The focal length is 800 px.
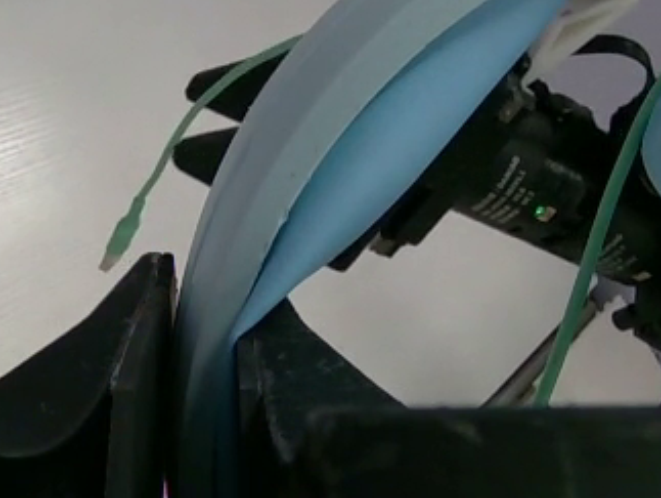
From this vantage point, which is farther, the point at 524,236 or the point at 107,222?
the point at 107,222

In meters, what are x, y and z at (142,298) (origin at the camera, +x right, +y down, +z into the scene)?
(-0.028, 0.007, 0.116)

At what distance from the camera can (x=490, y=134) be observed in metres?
0.291

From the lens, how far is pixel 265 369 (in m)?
0.091

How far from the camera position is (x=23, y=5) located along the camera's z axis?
51.3cm

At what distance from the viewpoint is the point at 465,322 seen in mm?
713

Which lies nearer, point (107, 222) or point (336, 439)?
point (336, 439)

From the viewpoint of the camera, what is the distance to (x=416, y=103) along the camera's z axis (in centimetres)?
11.4

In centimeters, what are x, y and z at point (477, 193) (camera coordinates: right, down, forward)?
(5.6, -2.2, 31.8)

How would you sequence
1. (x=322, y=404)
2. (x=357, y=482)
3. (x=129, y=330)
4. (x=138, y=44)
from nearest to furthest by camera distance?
(x=357, y=482) → (x=322, y=404) → (x=129, y=330) → (x=138, y=44)

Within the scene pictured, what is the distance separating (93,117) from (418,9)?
17.95 inches

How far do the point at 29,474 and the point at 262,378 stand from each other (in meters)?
0.042

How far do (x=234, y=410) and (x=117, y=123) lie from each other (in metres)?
0.458

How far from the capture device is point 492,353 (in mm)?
725

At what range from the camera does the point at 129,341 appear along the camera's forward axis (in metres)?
0.099

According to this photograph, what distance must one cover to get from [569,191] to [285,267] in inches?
9.31

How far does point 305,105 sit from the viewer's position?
10.8cm

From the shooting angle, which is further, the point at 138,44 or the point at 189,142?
the point at 138,44

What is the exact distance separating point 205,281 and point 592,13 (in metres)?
0.217

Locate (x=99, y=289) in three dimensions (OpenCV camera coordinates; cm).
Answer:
(-14.6, 2.6, 49.7)

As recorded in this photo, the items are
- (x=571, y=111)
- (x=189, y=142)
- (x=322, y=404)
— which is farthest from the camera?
(x=571, y=111)

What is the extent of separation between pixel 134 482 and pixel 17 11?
0.497 m

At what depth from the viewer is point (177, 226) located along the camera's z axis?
547 millimetres
